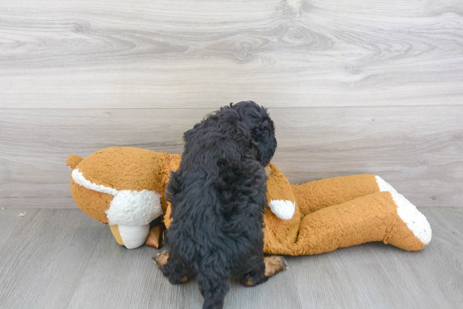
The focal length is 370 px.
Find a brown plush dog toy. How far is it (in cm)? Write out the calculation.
Pixel: (284, 215)
Opposite edges: (72, 187), (429, 226)
Size in pixels = sqrt((429 - 72)^2 + (226 - 187)^2) = 359 px
Real size: about 73.0 cm
Depth = focal length * real size / size in pixels = 370 * 73.0 / 359 = 75.2 cm
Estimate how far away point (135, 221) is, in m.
0.754
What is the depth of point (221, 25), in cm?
83.0
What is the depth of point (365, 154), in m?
0.918
